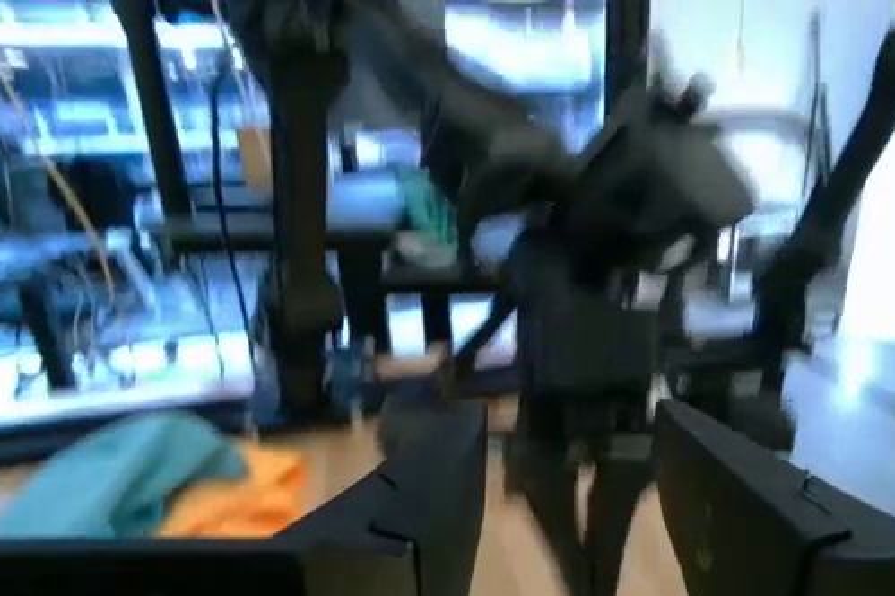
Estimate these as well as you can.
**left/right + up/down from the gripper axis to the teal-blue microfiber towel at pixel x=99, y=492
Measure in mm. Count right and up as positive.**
-304, -187

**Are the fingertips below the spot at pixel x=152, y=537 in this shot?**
no

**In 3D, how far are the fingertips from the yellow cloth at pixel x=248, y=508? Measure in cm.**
43.9

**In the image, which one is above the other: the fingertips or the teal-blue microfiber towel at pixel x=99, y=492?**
the fingertips

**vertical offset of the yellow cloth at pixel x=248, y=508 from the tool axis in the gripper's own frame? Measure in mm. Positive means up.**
-238

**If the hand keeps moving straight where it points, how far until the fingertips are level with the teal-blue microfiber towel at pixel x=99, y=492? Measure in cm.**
23.8

